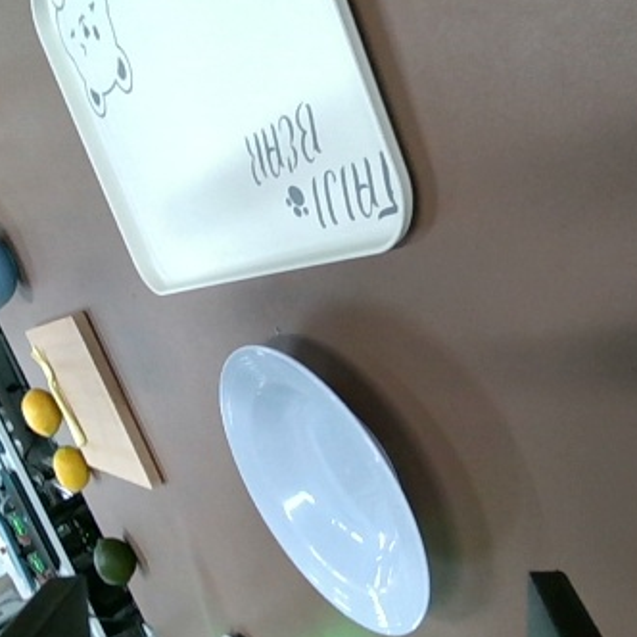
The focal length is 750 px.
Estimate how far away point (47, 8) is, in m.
0.601
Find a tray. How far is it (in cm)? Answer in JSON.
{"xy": [194, 23], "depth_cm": 44.4}
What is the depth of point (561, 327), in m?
0.320
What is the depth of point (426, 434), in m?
0.434
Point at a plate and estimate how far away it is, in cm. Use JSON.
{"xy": [323, 484], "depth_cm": 55.8}
